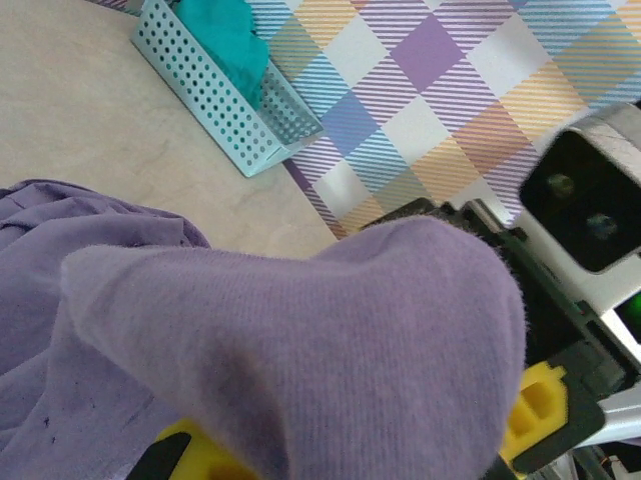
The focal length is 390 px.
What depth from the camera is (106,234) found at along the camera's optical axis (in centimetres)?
27.9

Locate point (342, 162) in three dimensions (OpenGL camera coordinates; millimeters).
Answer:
(52, 151, -751)

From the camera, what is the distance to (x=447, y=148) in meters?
0.675

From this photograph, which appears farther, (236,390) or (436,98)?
(436,98)

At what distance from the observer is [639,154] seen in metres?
0.112

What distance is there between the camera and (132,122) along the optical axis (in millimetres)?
476

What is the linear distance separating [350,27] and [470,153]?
0.302 m

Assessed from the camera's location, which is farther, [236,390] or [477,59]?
[477,59]

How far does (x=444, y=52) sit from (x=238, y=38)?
12.93 inches

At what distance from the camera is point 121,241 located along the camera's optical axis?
0.957 ft

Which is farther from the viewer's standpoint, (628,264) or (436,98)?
(436,98)

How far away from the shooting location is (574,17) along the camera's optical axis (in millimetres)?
558

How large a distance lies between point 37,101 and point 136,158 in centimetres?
10.4

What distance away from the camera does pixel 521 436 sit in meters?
0.125

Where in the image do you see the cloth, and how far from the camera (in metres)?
(300, 330), 0.058 metres

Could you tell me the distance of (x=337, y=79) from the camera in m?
0.714

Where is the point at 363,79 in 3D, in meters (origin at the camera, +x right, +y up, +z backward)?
(0.086, 0.288, -0.696)

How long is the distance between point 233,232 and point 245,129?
157 mm
